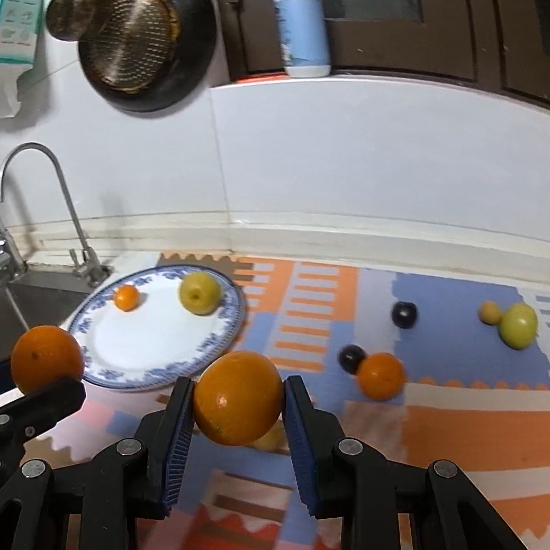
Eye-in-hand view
Which sideways nudge to the small orange @ <46, 354> is the risky one with the yellow-green fruit @ <199, 292> nearby, left or right from the camera's view?
right

If the yellow-green fruit @ <199, 292> were perfectly sharp in this shot, would any blur on the small orange @ <46, 354> come from it being behind the focus or in front of the focus?
in front of the focus

In standard image pixel coordinates, would the check x(the yellow-green fruit @ <199, 292>) < x(the small orange @ <46, 354>) pass?
no

